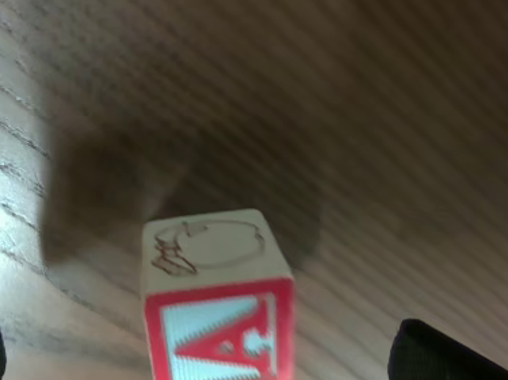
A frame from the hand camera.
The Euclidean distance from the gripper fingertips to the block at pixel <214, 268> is 19 millimetres.
